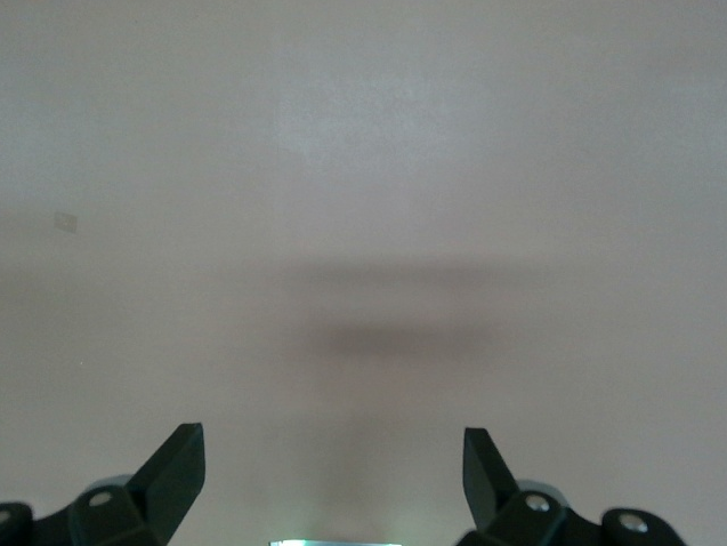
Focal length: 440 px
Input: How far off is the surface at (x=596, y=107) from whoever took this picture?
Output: 51.7 cm
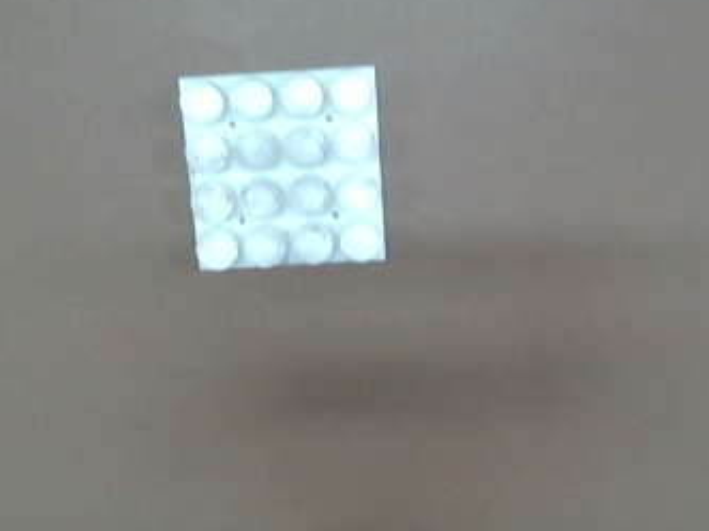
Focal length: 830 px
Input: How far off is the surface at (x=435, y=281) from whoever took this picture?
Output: 57.5 cm
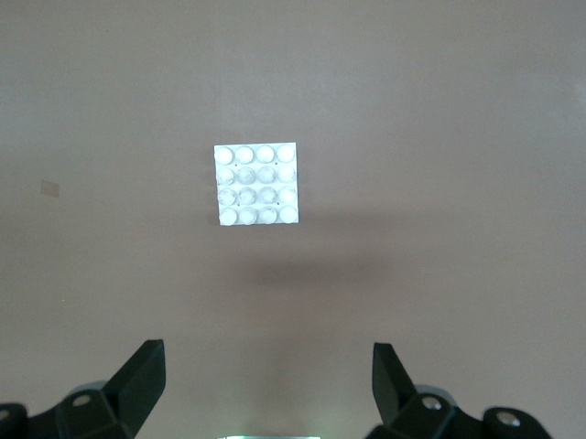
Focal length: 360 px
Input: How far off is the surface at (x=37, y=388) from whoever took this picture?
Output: 64.0 cm
